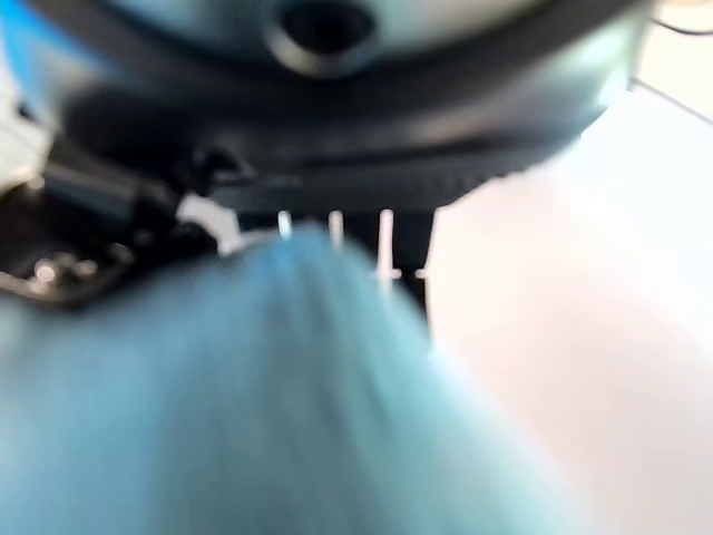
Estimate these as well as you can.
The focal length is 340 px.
For this image, determine the depth of the spot at 223,350.

Judging by eye, the spot at 223,350 is 62 millimetres from the camera.

Where along the depth axis is the spot at 598,54, counting from the camera?

Along the camera's viewing axis, the spot at 598,54 is 49 millimetres out.

Please report the distance between the lens and the spot at 257,476.

The depth of the spot at 257,476 is 58 millimetres.

Estimate depth: the spot at 70,290.

The depth of the spot at 70,290 is 66 millimetres.

Not the pixel distance, the real one: how far is the spot at 257,476 from the spot at 309,314?

The real-world distance between the spot at 257,476 and the spot at 309,314 is approximately 31 millimetres.

